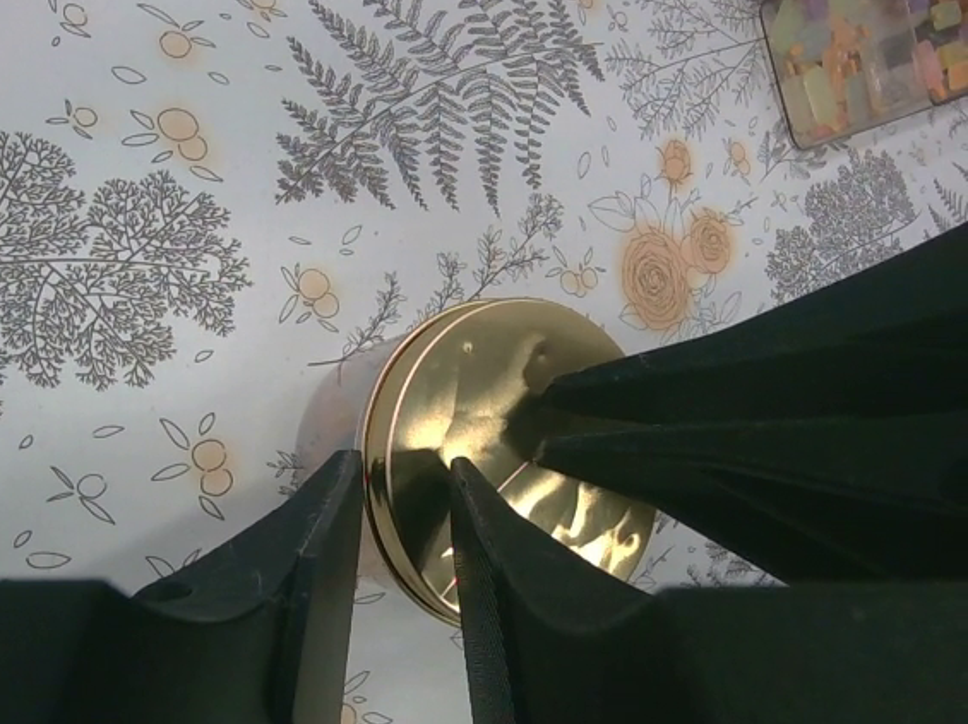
| the gold lid forward distance from tips along the tool axis (centimetres) | 1.7 |
| sideways offset of the gold lid from fingertips (centimetres) | 1.3 to the right |
